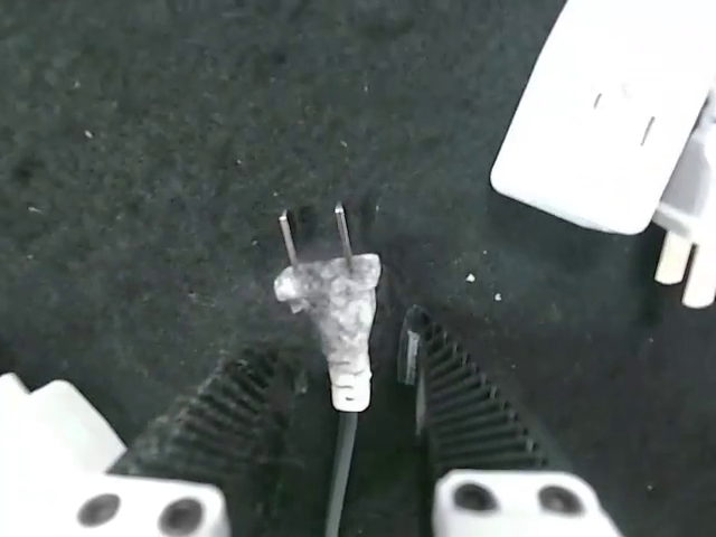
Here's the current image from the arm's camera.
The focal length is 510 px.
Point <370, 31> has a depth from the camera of 11.1cm.
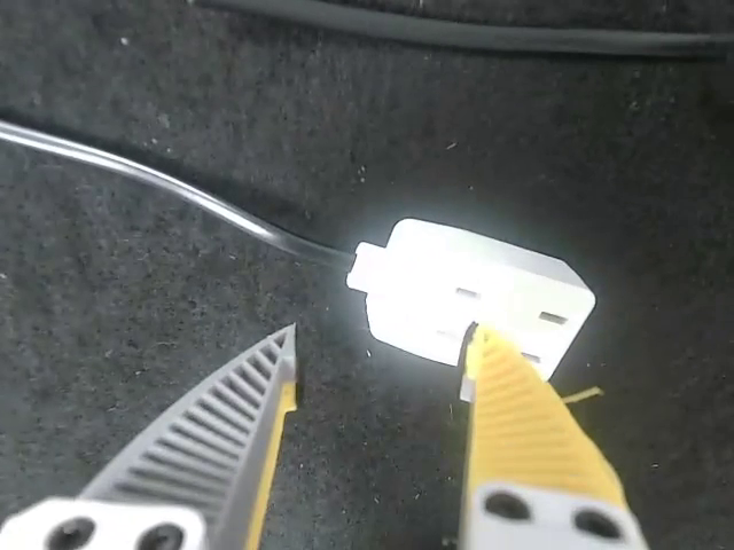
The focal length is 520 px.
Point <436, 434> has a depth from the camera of 16.1cm.
